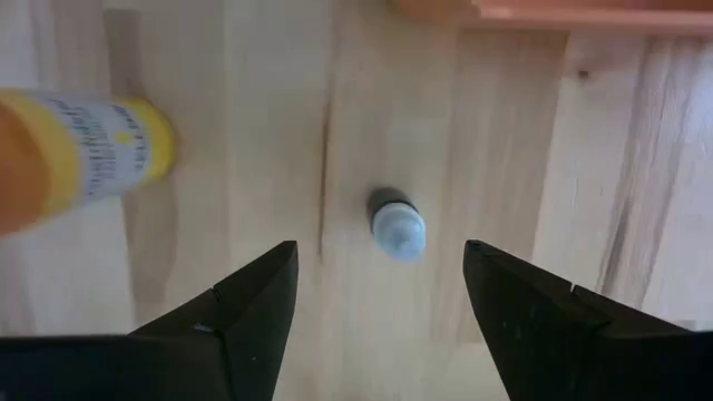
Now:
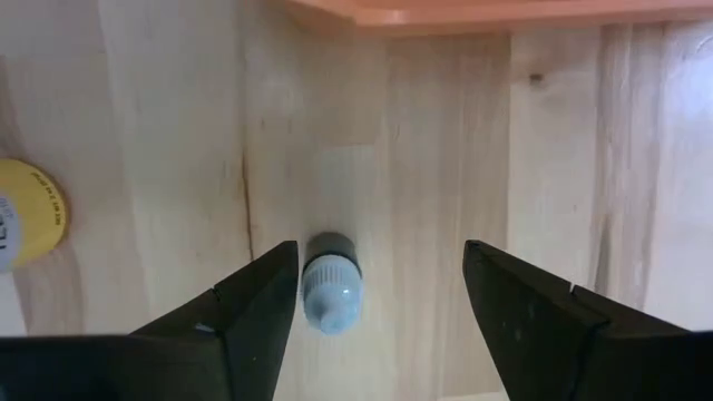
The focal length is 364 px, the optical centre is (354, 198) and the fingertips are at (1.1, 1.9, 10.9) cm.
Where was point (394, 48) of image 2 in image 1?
[464, 36]
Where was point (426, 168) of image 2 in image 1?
[479, 141]
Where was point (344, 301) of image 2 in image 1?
[417, 235]
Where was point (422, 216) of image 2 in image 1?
[470, 183]
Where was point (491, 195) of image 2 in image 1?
[532, 171]
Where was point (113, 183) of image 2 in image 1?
[215, 127]
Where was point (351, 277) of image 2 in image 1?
[418, 220]
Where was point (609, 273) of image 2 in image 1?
[622, 252]
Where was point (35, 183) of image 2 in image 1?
[157, 121]
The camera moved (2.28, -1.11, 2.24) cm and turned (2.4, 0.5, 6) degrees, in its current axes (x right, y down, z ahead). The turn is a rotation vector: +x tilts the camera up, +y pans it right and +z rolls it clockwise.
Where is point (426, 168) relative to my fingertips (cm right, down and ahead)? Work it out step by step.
Same point in image 1: (479, 141)
Lens distortion: small
Without the rotation = (479, 141) rotated by (-2.4, -0.5, -6) degrees = (469, 144)
Parallax in x = 469 - 426 = 43 px
Pixels from centre = 469 - 354 = 115 px
Depth = (focal length * move right - pixels from centre * move ahead) / parallax = (364 * 2.28 - 115 * 2.24) / 43 = (829.92 - 257.6) / 43 = 572.32 / 43 = 13.3 cm
Right of the camera = (x - centre x) * depth / focal length = (426 - 354) * 13.3 / 364 = 2.6 cm
Down from the camera = (y - centre y) * depth / focal length = (168 - 198) * 13.3 / 364 = -1.1 cm
From the fingertips = (right, down, depth) - fingertips = (2.6, -1.1, 13.3) - (1.1, 1.9, 10.9) = (1.5, -3.0, 2.4) cm
Would closing now pinch that exact spot? no
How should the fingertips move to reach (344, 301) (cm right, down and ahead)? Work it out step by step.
Same point in image 1: (417, 235)
Lens distortion: small
Without the rotation = (417, 235) rotated by (-2.4, -0.5, -6) degrees = (418, 244)
Parallax in x = 418 - 344 = 74 px
Pixels from centre = 418 - 354 = 64 px
Depth = (focal length * move right - pixels from centre * move ahead) / parallax = (364 * 2.28 - 64 * 2.24) / 74 = (829.92 - 143.36) / 74 = 686.56 / 74 = 9.3 cm
Right of the camera = (x - centre x) * depth / focal length = (344 - 354) * 9.3 / 364 = -0.3 cm
Down from the camera = (y - centre y) * depth / focal length = (301 - 198) * 9.3 / 364 = 2.6 cm
From the fingertips = (right, down, depth) - fingertips = (-0.3, 2.6, 9.3) - (1.1, 1.9, 10.9) = (-1.4, 0.7, -1.6) cm
Would closing now pinch that exact spot? yes
